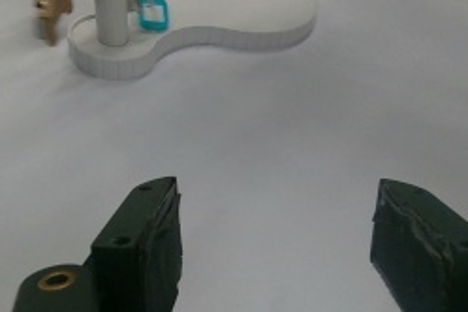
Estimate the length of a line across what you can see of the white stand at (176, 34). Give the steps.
Physical size: about 19.4 cm
Edges: (68, 34), (307, 34)
Size in pixels = 307 - 68 = 239 px
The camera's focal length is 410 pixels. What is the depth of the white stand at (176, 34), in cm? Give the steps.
Depth = focal length * physical size / size in pixels = 410 * 19.4 / 239 = 33.3 cm
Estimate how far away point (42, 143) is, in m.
0.232
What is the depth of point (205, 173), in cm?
24.5
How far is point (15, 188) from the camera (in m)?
0.211
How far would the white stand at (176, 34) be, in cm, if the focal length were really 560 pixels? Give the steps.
Depth = focal length * physical size / size in pixels = 560 * 19.4 / 239 = 45.5 cm
